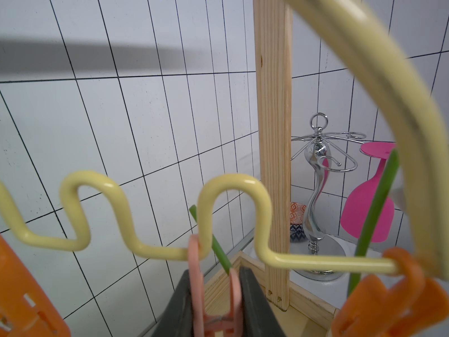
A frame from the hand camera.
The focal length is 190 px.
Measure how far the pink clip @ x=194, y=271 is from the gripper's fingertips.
25 millimeters

